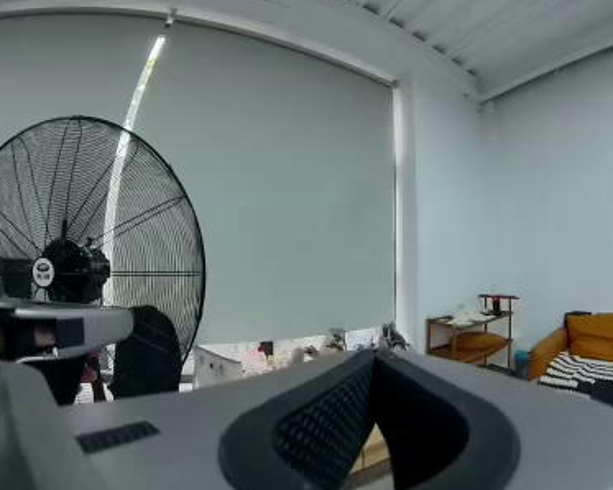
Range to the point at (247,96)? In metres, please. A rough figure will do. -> 1.41 metres
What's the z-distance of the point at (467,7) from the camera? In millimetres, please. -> 1107 millimetres
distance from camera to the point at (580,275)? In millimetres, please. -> 1139 millimetres
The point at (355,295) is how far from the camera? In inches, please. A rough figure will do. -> 62 inches
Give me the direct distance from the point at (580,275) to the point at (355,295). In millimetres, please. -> 1737 millimetres
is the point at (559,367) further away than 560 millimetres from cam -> yes
